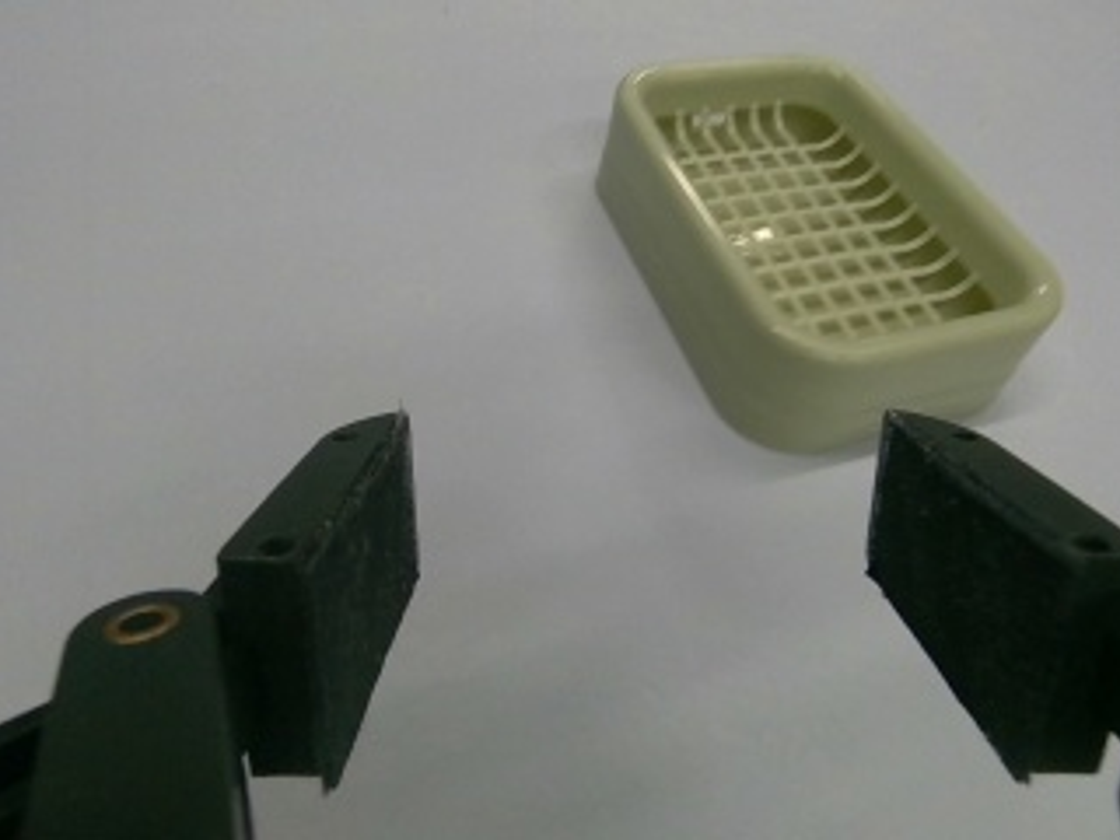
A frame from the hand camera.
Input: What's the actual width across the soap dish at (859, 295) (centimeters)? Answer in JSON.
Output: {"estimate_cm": 13.2}
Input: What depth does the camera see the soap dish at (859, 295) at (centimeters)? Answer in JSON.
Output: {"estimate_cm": 20.0}
